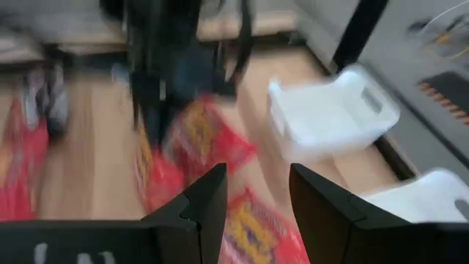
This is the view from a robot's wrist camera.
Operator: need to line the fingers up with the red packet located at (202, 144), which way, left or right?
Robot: left
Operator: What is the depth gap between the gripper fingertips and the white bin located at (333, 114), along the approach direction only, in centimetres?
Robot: 36.4 centimetres
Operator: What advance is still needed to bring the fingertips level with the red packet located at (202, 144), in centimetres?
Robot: 23.3 centimetres
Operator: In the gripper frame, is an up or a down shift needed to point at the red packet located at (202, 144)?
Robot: down
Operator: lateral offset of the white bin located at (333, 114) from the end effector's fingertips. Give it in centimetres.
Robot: 18.3 centimetres right
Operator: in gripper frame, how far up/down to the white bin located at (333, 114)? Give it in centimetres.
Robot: 7.6 centimetres down
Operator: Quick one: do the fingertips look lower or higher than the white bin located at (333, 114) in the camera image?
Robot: lower
